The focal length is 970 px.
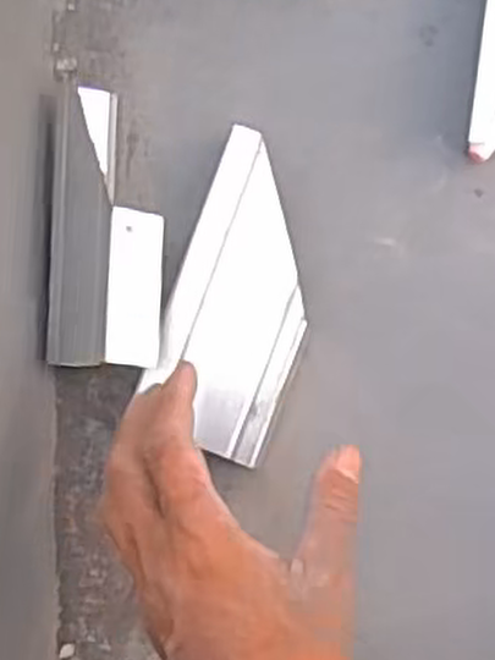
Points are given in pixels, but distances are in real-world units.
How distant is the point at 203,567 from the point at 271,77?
0.976 ft

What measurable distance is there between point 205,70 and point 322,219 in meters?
0.11

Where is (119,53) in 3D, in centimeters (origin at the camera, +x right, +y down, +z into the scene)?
(-7.6, -16.3, 57.5)

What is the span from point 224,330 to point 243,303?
1.8 cm

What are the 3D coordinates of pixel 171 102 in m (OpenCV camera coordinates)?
(-0.044, -0.132, 0.566)

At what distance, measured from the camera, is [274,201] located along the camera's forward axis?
51.9 centimetres

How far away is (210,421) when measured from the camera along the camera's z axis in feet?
1.70

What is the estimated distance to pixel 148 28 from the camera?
57.4 centimetres

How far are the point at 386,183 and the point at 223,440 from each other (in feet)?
0.55

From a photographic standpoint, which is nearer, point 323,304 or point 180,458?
point 180,458

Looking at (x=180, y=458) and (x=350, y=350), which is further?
(x=350, y=350)

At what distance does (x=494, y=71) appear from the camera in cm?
51.7

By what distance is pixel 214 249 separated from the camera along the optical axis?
527mm

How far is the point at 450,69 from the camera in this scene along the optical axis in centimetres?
53.9

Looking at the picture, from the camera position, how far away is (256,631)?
1.199 ft

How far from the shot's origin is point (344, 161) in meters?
0.55

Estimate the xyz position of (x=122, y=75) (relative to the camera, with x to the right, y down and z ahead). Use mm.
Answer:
(-73, -149, 573)

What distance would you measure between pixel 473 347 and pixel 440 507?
92 millimetres

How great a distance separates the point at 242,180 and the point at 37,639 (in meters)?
0.28

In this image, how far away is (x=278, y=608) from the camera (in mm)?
372

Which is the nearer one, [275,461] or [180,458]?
[180,458]
